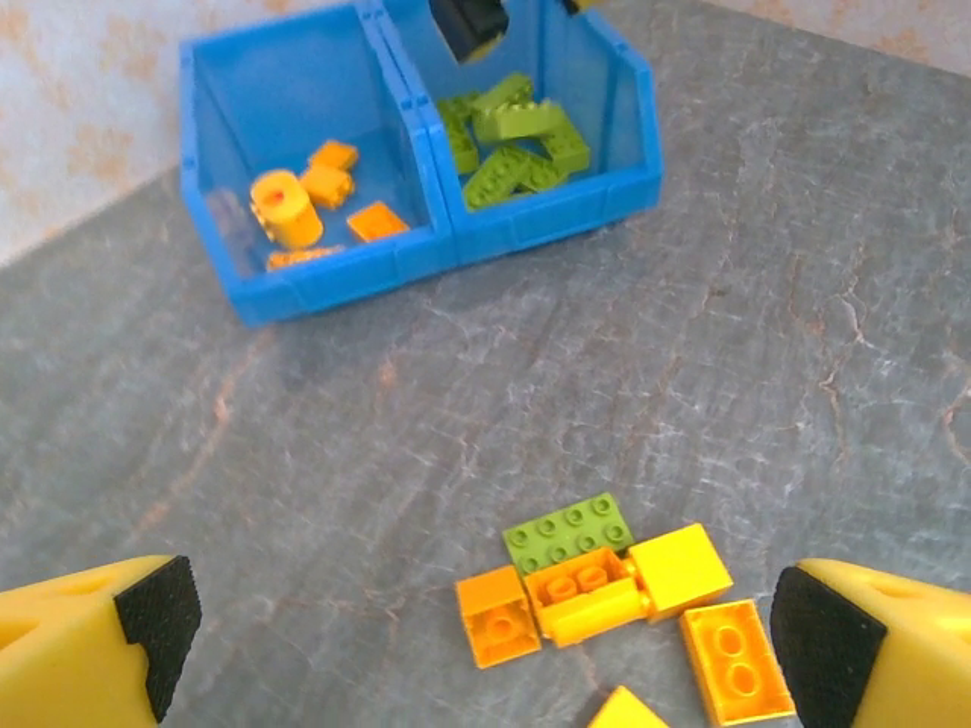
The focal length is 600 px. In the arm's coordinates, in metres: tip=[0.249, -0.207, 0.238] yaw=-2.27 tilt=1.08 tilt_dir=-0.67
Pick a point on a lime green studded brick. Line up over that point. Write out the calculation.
Lime green studded brick: pixel (578, 530)
Going straight down, the gripper lands at: (518, 725)
Gap right in the image ≈ 0.035 m
Gap up in the image ≈ 0.090 m
Image right, in the arm's axes = (cos(yaw), sin(yaw)) = (cos(-2.27), sin(-2.27)) = (-0.644, -0.765)
Image up, in the arm's axes = (-sin(yaw), cos(yaw)) = (0.765, -0.644)
Move = gap right × image right + gap up × image up = 0.035 × (-0.644, -0.765) + 0.090 × (0.765, -0.644) = (0.046, -0.085) m
Target = tip + move = (0.249, -0.207) + (0.046, -0.085) = (0.295, -0.292) m
Distance to move = √(0.046² + (-0.085)²) = 0.097 m
Lined up to begin with (within 0.02 m)? 0.097 ≥ 0.02, so no
